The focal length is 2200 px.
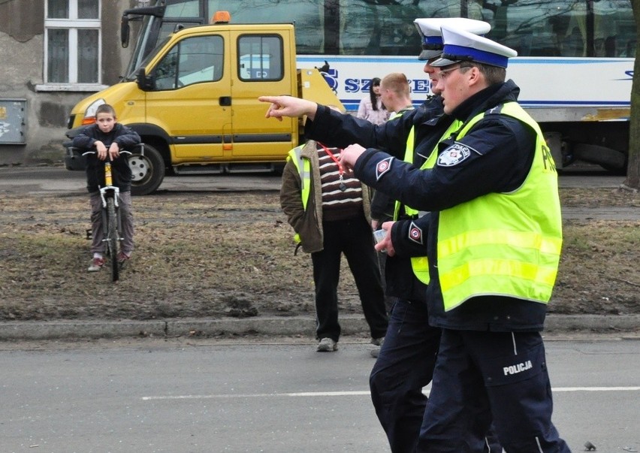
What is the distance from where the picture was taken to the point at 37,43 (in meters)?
45.9

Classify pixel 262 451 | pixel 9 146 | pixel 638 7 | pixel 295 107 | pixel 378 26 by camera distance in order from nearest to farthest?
pixel 295 107 < pixel 262 451 < pixel 638 7 < pixel 378 26 < pixel 9 146

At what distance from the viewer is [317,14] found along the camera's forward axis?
37.7 metres

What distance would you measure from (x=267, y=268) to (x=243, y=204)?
857cm

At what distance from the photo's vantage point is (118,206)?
1992 centimetres

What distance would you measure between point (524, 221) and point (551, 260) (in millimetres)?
178

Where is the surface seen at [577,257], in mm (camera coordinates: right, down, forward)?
(2528, 303, 21609)

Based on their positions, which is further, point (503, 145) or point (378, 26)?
point (378, 26)

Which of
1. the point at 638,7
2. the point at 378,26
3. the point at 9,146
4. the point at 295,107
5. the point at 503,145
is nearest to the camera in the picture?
the point at 503,145

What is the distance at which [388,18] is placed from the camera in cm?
3800

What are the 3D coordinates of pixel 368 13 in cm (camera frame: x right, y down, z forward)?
(84, -370, 3809)

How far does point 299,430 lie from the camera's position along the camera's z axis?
38.9ft

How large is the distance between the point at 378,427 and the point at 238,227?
12289mm

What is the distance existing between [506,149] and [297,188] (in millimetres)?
8769

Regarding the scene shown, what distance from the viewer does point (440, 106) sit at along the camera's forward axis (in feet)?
28.5

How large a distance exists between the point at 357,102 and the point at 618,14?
5431mm

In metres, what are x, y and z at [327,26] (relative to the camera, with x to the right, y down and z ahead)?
(0.12, -3.43, 37.75)

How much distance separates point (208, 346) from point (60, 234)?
245 inches

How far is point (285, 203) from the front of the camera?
15984mm

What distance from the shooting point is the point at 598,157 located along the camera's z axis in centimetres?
3956

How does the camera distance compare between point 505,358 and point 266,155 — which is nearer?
point 505,358

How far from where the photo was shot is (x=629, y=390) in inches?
545
